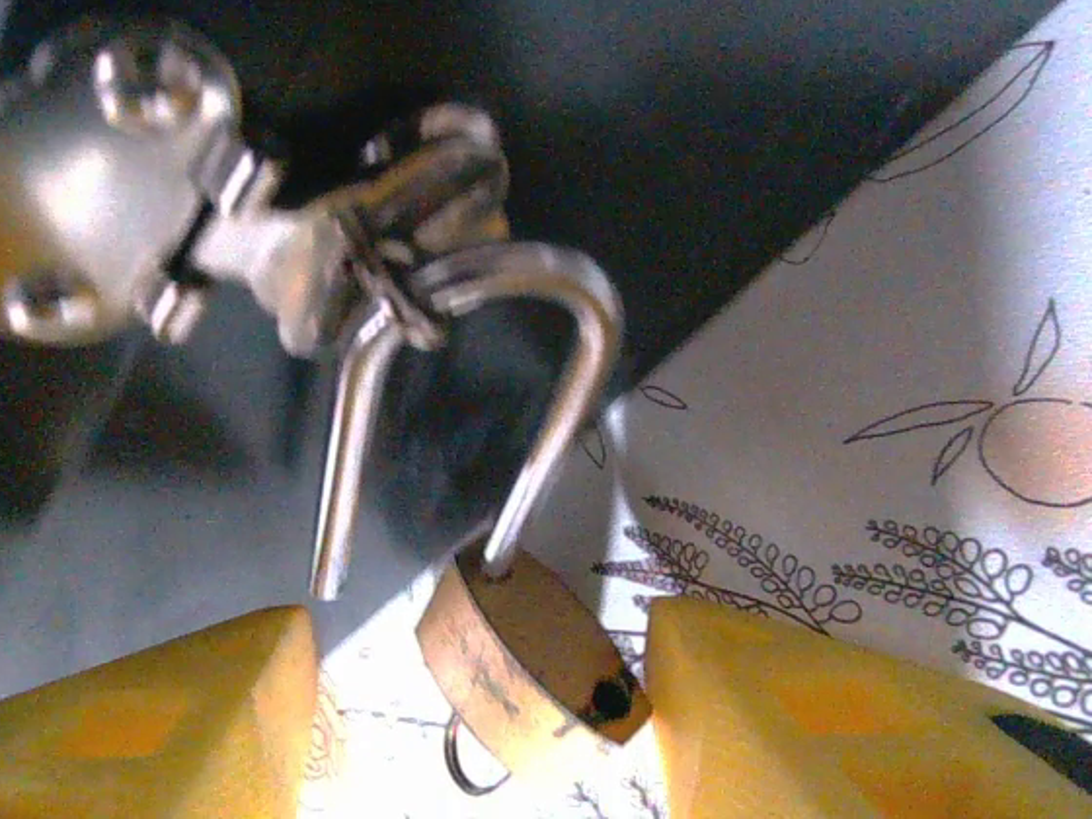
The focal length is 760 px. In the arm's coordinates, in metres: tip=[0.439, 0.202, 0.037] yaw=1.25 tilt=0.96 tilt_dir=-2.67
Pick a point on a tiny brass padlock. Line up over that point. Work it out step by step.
Tiny brass padlock: at (527, 667)
Spot straight below the gripper: (531, 630)
Error right in the image ≈ 0.001 m
Error up in the image ≈ -0.004 m
Image right, in the arm's axes = (cos(yaw), sin(yaw)) = (cos(1.25), sin(1.25)) = (0.315, 0.949)
Image up, in the arm's axes = (-sin(yaw), cos(yaw)) = (-0.949, 0.315)
Move = error right × image right + error up × image up = 0.001 × (0.315, 0.949) + (-0.004) × (-0.949, 0.315) = (0.004, 0.000) m
New position = tip + move = (0.439, 0.202) + (0.004, 0.000) = (0.443, 0.202) m
Length of the move = √(0.004² + 0.000²) = 0.004 m
Already lined up (within 0.02 m)? 0.004 < 0.02, so yes
